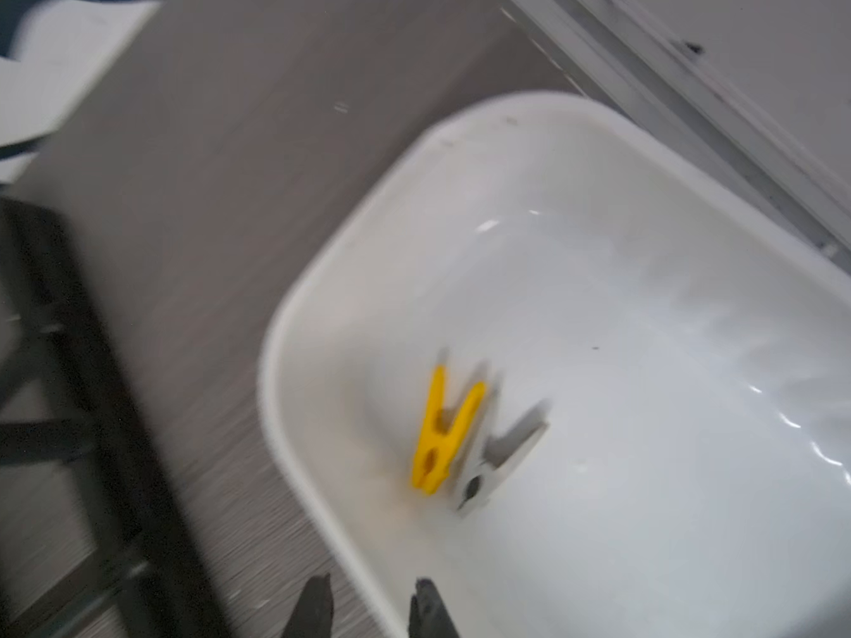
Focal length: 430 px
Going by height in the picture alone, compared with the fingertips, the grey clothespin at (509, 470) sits higher.
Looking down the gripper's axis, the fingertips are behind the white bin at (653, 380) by 9.5 cm.
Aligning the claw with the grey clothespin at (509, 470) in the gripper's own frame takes 5.6 cm to the right and 4.3 cm down.
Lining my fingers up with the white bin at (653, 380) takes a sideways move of 11.3 cm to the right.
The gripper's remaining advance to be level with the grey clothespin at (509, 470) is 9.0 cm.
